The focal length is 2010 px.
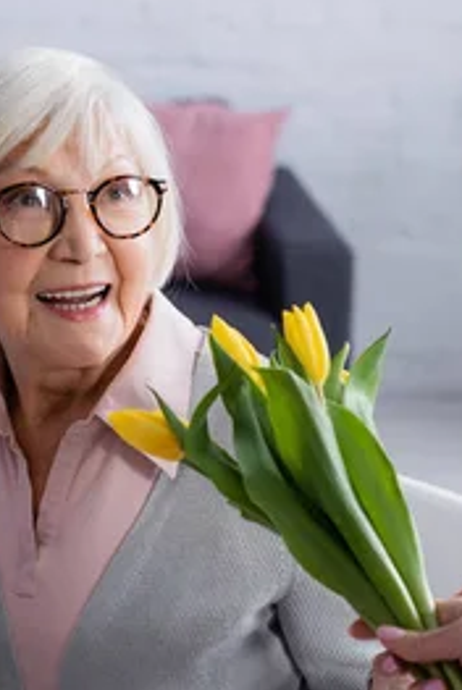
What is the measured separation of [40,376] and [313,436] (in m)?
0.52

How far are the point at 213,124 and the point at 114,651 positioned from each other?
2741mm

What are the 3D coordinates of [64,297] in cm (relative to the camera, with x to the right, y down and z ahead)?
(-15, -4, 181)

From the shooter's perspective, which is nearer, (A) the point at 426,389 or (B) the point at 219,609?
(B) the point at 219,609

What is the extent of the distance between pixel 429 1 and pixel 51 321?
3.10 meters

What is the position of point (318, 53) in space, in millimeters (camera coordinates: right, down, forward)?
(208, -690, 4756)

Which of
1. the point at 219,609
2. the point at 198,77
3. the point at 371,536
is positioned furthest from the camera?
the point at 198,77

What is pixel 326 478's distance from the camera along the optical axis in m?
1.38

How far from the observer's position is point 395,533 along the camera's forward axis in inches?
55.1

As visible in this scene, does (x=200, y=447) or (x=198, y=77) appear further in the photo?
(x=198, y=77)

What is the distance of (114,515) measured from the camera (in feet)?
5.82

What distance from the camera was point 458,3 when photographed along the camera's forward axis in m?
4.74

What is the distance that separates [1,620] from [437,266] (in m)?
3.24

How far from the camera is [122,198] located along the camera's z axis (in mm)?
1811

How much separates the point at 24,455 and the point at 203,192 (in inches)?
98.1

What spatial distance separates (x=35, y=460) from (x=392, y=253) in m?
3.12

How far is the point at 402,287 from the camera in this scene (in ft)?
16.1

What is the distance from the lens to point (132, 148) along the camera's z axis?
5.98ft

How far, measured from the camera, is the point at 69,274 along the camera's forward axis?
5.92 ft

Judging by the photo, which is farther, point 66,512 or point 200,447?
point 66,512

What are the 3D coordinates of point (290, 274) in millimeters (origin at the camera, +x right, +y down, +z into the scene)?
(122, -147, 4158)

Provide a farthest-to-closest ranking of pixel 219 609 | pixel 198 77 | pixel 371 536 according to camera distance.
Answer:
1. pixel 198 77
2. pixel 219 609
3. pixel 371 536

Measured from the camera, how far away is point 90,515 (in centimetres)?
177
